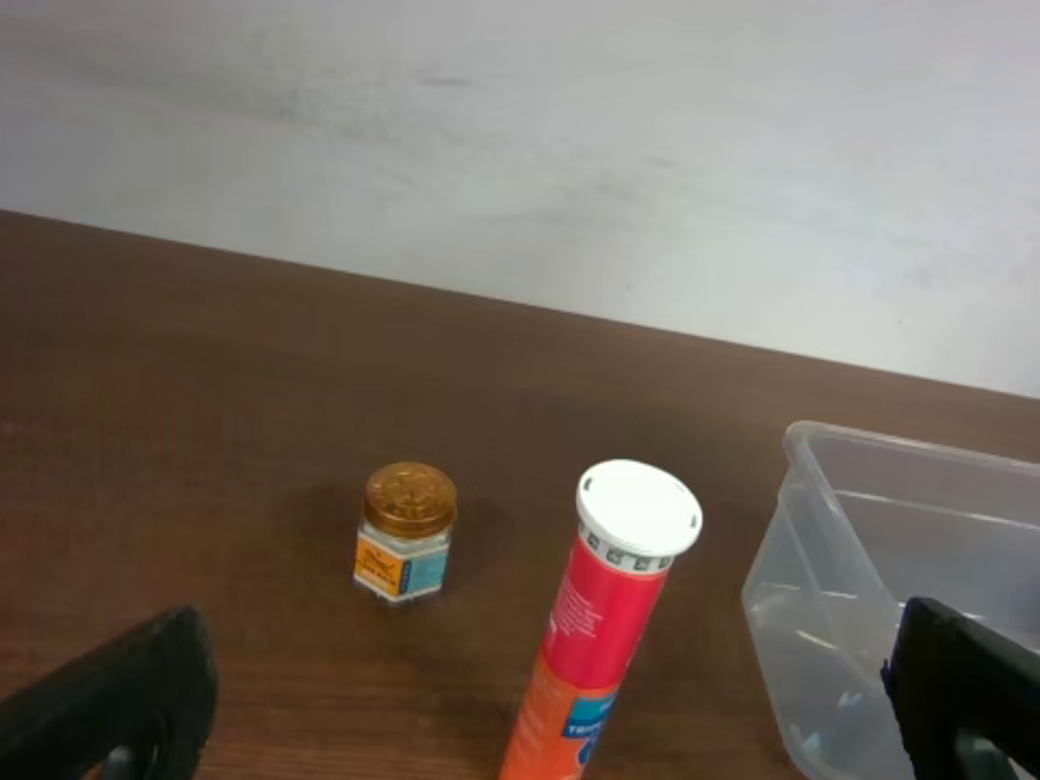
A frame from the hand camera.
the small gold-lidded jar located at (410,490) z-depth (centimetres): 30.0
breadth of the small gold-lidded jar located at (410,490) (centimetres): 3.8
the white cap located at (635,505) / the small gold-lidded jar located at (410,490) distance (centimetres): 14.5
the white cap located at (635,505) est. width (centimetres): 3.3
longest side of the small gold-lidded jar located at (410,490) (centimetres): 6.1
